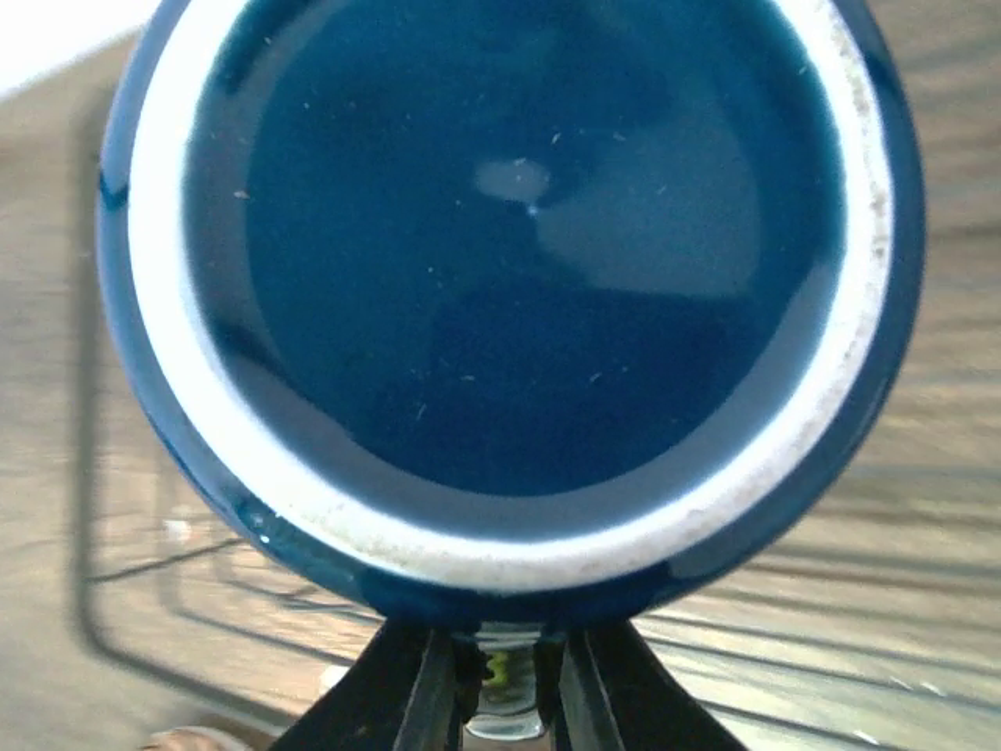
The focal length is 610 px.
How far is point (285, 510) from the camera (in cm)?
6.4
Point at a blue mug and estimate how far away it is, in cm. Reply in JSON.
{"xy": [512, 304], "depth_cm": 7.3}
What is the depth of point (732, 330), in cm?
7.2
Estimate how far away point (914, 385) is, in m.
0.214
